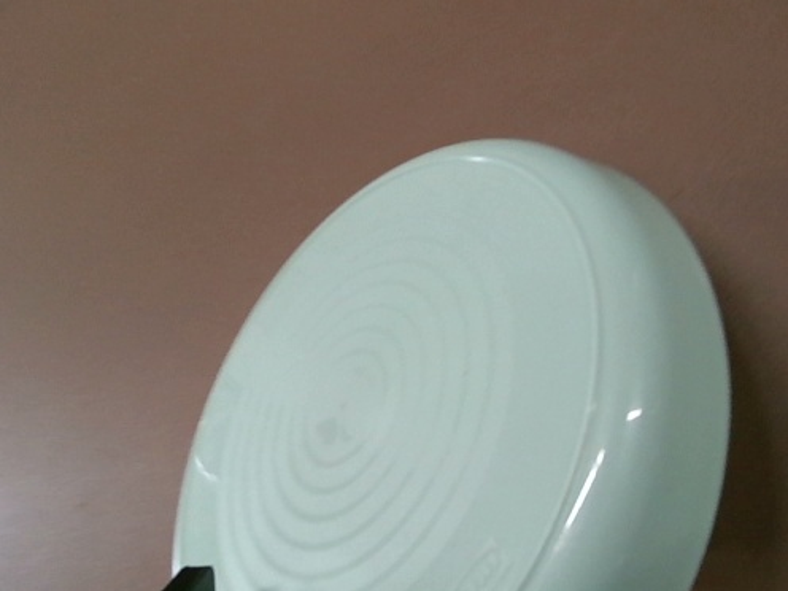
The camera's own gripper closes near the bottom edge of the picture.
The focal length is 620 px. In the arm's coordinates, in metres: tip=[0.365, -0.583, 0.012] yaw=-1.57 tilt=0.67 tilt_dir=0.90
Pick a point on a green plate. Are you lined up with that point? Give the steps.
Green plate: at (448, 423)
Going straight down, the gripper lands at: (398, 582)
Offset right in the image ≈ 0.034 m
Offset up in the image ≈ 0.035 m
Image right, in the arm's axes = (cos(yaw), sin(yaw)) = (cos(-1.57), sin(-1.57)) = (0.001, -1.000)
Image up, in the arm's axes = (-sin(yaw), cos(yaw)) = (1.000, 0.001)
Move = offset right * image right + offset up * image up = 0.034 * (0.001, -1.000) + 0.035 * (1.000, 0.001) = (0.035, -0.034) m
Target = tip + move = (0.365, -0.583) + (0.035, -0.034) = (0.400, -0.617) m
Distance to move = sqrt(0.035^2 + (-0.034)^2) = 0.049 m
Lined up (within 0.02 m)? 0.049 >= 0.02, so no
